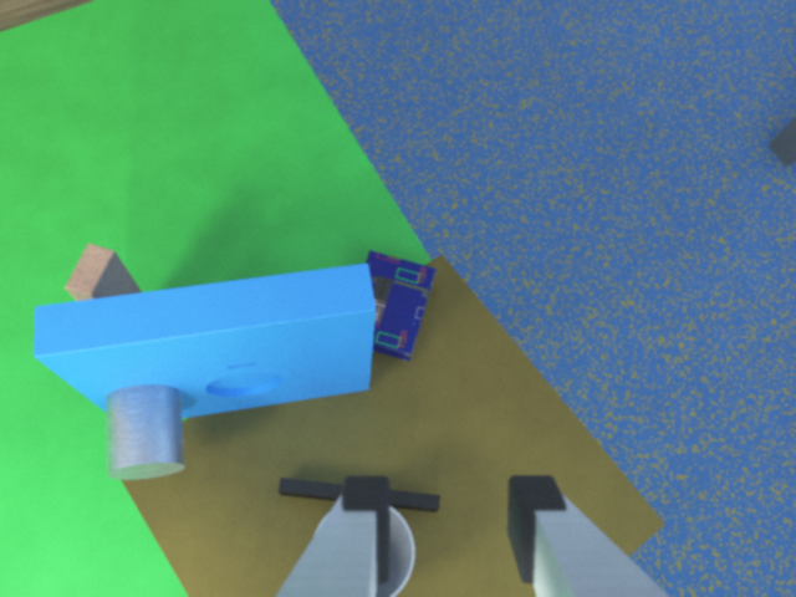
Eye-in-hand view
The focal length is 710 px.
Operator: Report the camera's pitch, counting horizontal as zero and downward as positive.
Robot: 67 deg.
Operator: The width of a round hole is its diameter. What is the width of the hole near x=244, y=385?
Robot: 5 cm.
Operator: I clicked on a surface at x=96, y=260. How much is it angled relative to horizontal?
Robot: 0 deg.
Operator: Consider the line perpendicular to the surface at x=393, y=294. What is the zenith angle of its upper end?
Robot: 0 deg.
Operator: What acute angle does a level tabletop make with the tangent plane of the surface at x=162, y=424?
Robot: 41 deg.
